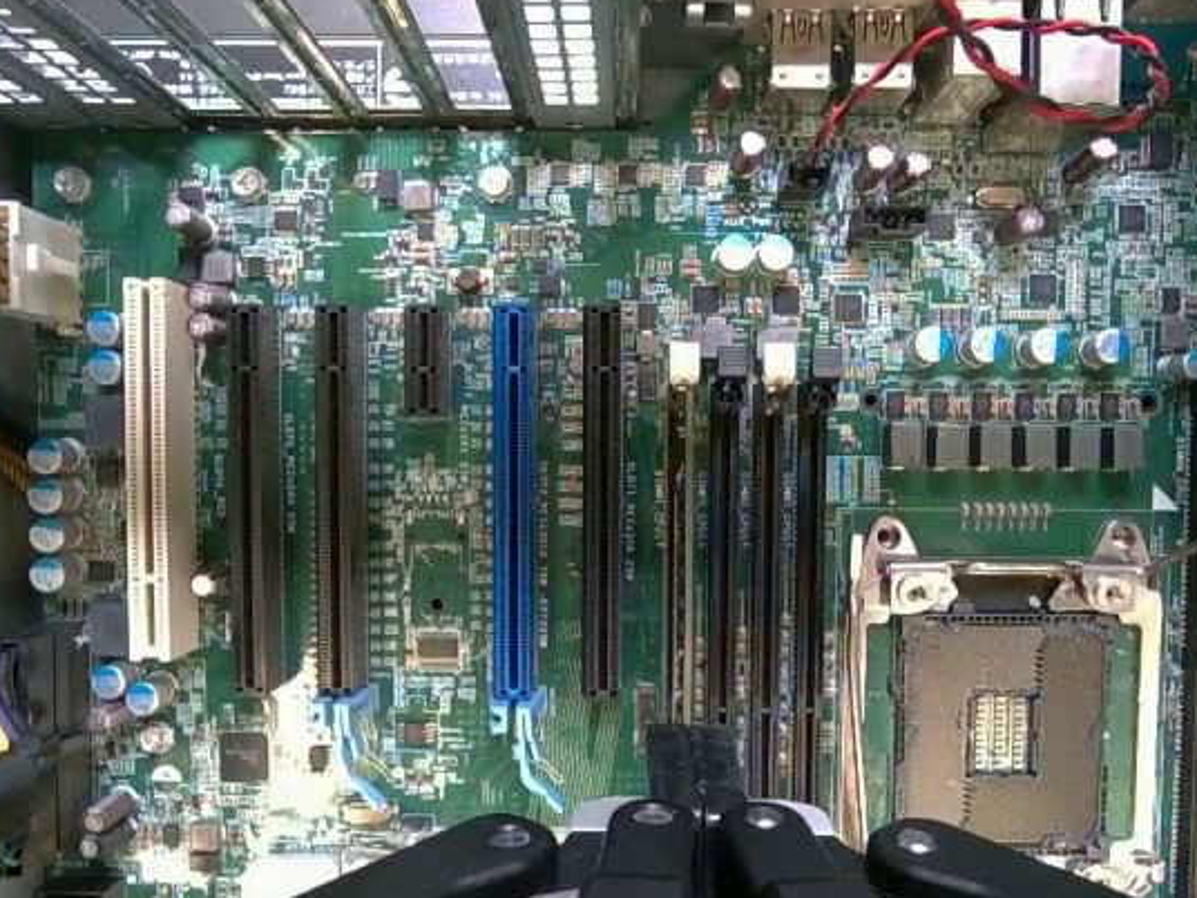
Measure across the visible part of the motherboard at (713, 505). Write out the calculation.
Real size ≈ 26.9 cm
Edge pixels: (36, 542), (1187, 480)
Size in the image = √((1187 - 36)² + (542 - 480)²) = 1153 px
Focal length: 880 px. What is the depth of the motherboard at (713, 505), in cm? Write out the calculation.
Distance from the camera = focal length × real size / size in the image = 880 × 26.9 / 1153 = 20.5 cm
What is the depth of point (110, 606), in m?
0.20
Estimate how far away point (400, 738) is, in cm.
21.0
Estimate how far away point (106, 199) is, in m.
0.20
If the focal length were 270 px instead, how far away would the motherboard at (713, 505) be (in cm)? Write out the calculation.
Distance from the camera = focal length × real size / size in the image = 270 × 26.9 / 1153 = 6.3 cm
